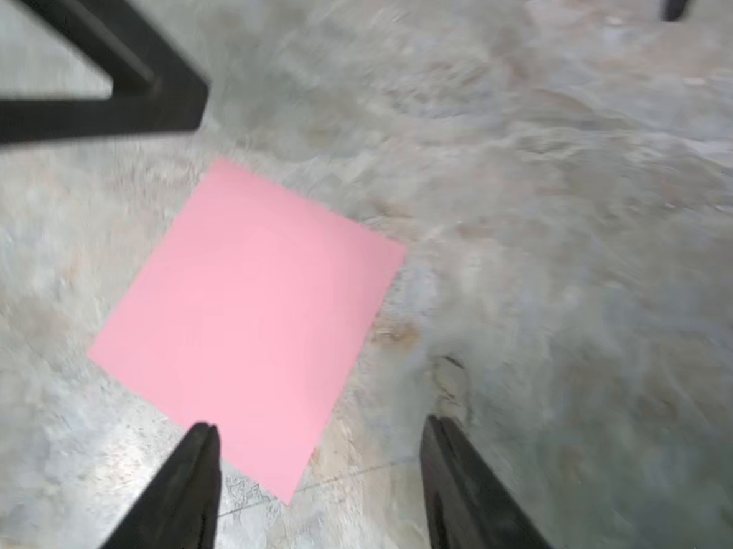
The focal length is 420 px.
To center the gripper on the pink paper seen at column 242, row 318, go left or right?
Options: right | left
left
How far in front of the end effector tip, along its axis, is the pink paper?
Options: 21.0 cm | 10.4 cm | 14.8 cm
10.4 cm
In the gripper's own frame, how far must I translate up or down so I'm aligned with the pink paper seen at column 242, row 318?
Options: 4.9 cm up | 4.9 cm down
4.9 cm down
